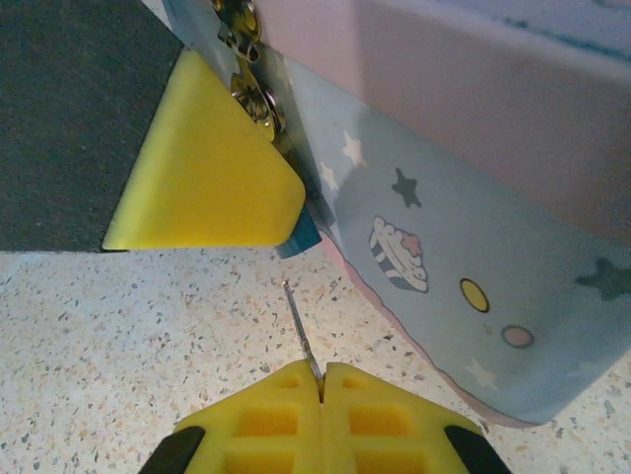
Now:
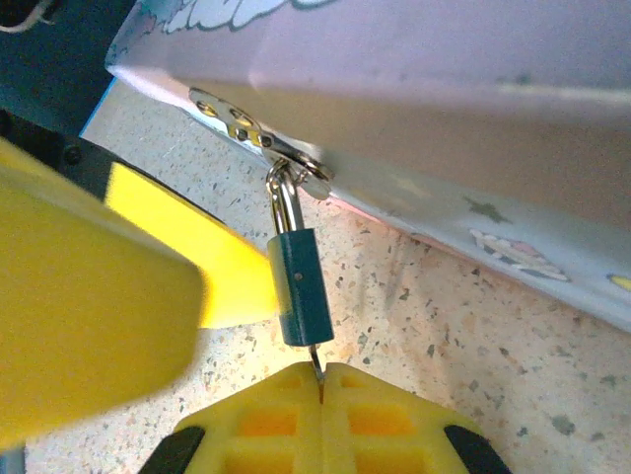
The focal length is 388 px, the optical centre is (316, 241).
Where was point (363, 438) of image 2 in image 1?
on the gripper
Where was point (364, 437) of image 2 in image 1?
on the gripper
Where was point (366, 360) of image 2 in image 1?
[334, 298]
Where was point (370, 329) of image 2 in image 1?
[340, 278]
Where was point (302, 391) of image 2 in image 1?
on the gripper
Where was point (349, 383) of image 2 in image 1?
on the gripper
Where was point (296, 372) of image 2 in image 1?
on the gripper
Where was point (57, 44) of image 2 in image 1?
out of view
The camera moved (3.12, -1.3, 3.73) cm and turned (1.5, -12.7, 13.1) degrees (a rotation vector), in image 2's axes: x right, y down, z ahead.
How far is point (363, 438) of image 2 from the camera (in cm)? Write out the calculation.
In image 1: it moves with the camera, so can't triangulate
Depth by eye ≈ 6.0 cm
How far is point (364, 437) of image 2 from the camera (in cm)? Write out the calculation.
In image 1: it moves with the camera, so can't triangulate
Depth by eye ≈ 6.0 cm
